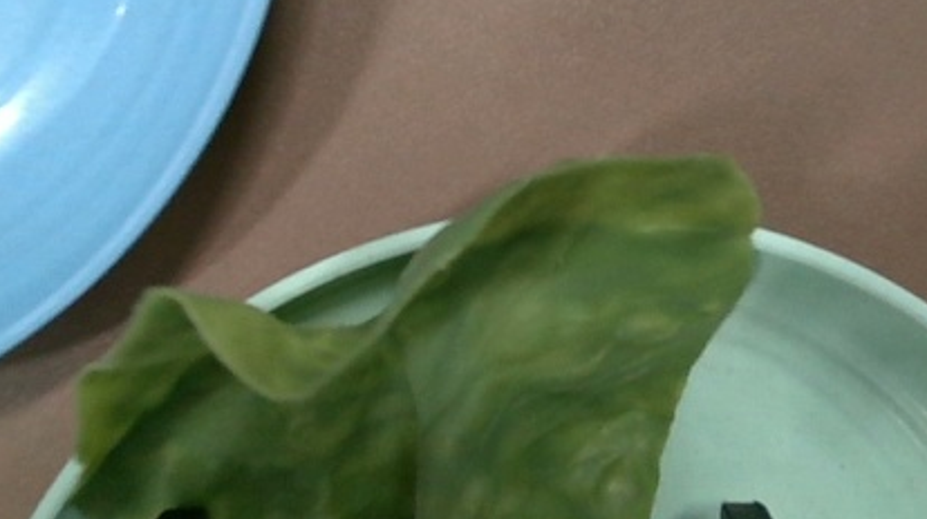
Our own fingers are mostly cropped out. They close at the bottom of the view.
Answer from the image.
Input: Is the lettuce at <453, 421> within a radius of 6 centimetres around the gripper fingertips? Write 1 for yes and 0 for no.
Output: 1
